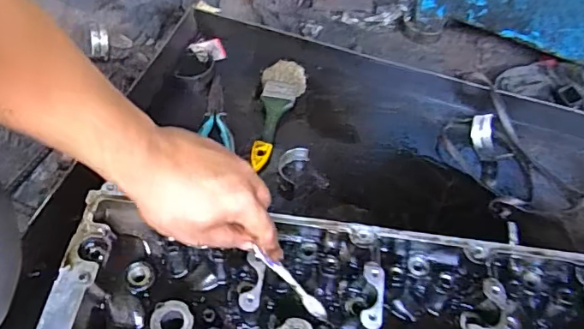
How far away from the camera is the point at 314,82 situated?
79.3 cm

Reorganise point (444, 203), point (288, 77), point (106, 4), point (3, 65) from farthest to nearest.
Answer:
point (106, 4)
point (288, 77)
point (444, 203)
point (3, 65)

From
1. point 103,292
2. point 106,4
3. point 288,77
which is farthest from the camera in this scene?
point 106,4

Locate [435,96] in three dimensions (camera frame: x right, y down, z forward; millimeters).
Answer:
(211, -100, 750)

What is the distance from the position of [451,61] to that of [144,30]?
509mm

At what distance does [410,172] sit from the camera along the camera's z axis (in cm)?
68.1

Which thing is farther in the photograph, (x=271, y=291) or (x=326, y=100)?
(x=326, y=100)

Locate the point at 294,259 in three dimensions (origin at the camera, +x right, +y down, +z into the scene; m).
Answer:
(0.003, 0.090, 0.487)

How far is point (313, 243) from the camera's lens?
49.2 centimetres

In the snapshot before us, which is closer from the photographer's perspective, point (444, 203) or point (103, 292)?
point (103, 292)

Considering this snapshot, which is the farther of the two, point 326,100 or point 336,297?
point 326,100

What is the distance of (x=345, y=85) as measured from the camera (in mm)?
782

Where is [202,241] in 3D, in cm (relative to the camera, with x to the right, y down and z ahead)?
(-6.9, 5.9, 39.6)

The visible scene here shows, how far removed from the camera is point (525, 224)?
639 millimetres

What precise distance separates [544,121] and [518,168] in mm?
90

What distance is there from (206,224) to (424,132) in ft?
1.440

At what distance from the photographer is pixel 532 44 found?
0.793 metres

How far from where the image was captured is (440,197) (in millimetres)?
656

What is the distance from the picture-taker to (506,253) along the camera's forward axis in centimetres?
46.8

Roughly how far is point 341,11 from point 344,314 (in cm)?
56.8

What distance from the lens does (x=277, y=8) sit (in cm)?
88.0

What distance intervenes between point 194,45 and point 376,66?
0.929 feet

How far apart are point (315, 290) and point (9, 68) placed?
1.034ft
